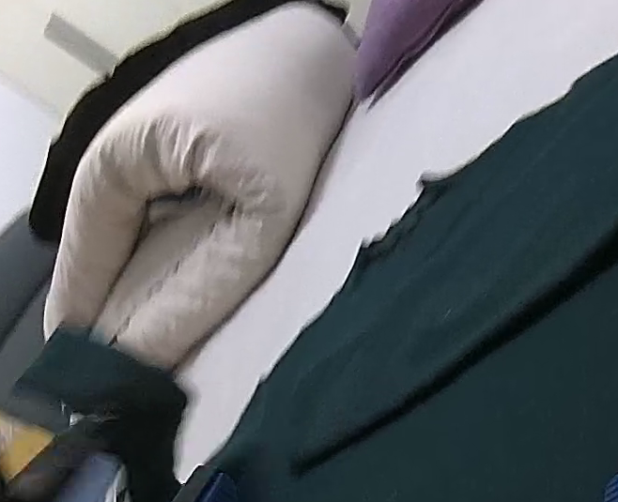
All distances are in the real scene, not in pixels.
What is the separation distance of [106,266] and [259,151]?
40.3 cm

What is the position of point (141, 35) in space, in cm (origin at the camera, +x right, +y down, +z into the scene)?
(-86.0, -107.5, 266.6)

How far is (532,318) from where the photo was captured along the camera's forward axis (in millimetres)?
288

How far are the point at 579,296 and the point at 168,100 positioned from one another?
76.9 centimetres

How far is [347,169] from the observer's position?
851 mm

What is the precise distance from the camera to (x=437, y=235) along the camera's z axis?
43.7cm

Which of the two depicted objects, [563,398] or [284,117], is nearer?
[563,398]

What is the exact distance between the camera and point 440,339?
1.109 feet

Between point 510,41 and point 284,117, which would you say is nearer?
point 510,41

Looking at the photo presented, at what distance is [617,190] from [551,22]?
0.318m

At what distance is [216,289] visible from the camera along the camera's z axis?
90.9 cm

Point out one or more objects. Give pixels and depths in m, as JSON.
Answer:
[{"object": "dark green garment", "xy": [530, 472], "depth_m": 0.226}]

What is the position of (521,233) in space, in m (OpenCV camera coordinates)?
(0.127, -0.013, 0.334)

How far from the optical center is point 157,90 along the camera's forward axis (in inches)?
36.72

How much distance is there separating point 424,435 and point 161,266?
30.03 inches

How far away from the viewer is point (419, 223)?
48.2 centimetres

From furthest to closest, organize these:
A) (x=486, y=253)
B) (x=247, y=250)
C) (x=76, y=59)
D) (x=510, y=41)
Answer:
(x=76, y=59)
(x=247, y=250)
(x=510, y=41)
(x=486, y=253)

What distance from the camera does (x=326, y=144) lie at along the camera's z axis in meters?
1.051
